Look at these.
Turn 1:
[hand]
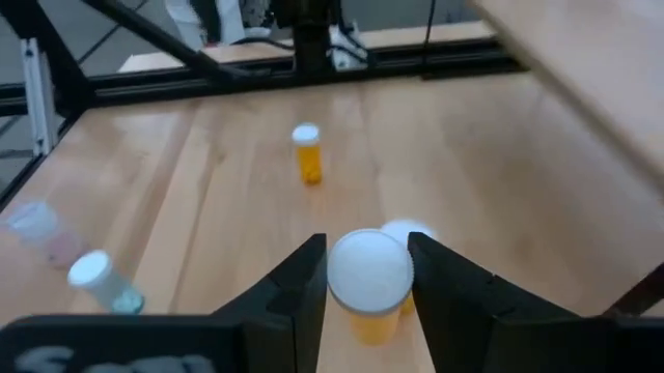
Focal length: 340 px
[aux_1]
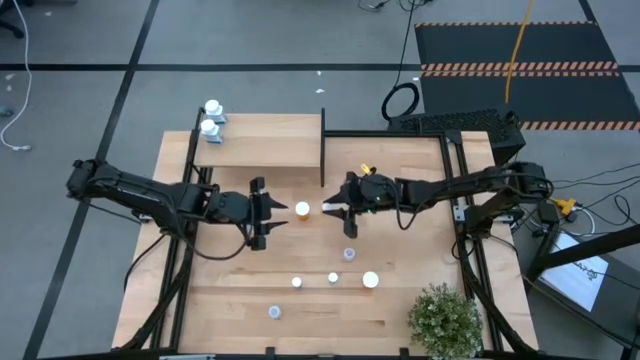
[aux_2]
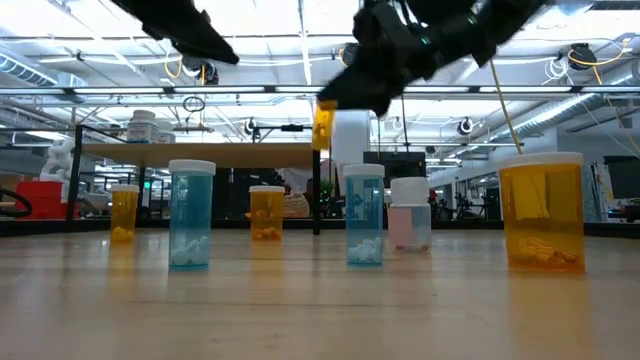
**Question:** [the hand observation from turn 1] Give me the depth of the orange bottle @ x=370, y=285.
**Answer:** 3.8 inches

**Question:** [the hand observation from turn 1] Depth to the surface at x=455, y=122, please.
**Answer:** 16.8 inches

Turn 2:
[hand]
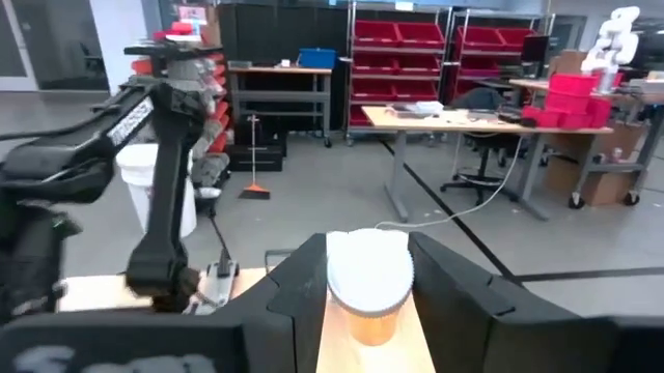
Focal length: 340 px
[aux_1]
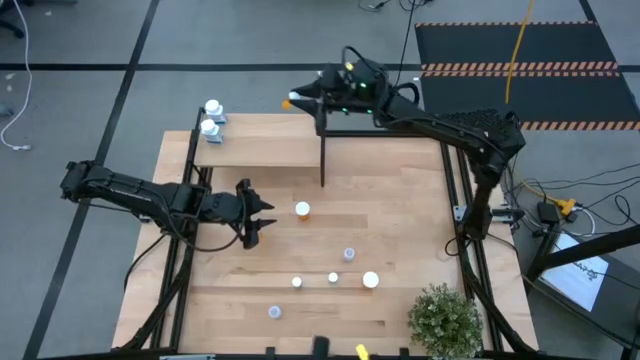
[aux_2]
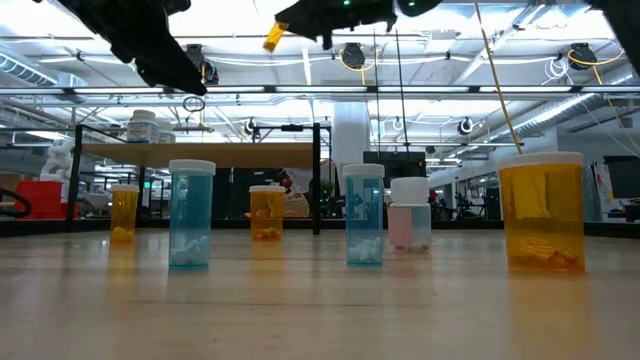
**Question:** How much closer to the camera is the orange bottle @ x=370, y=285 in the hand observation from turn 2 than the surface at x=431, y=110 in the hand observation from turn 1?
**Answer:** 13.9 inches

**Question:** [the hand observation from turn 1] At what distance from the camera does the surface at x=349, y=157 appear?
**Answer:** 15.5 inches

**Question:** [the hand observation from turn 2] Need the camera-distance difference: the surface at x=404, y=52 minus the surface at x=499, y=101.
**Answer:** 49.2 inches

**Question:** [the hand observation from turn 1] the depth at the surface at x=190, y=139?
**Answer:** 17.4 inches

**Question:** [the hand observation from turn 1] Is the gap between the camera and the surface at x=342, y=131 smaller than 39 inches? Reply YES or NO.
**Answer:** YES

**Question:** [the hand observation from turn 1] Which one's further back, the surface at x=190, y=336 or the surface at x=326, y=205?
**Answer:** The surface at x=326, y=205

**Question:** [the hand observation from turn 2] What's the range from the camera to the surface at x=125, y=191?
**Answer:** 115.2 inches

